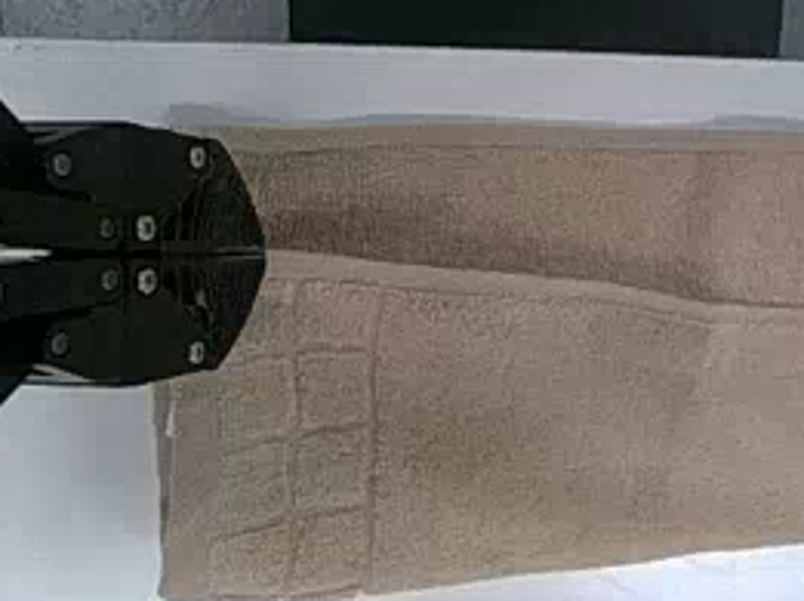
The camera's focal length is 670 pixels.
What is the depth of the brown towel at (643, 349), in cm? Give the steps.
True span ~ 20.2 cm
Edges: (643, 134), (643, 559)
Span in the image = 559 - 134 = 425 px
Depth = focal length * true span / span in the image = 670 * 20.2 / 425 = 31.8 cm
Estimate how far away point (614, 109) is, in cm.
28.5
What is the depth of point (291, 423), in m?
0.26
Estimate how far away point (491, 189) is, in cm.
27.5
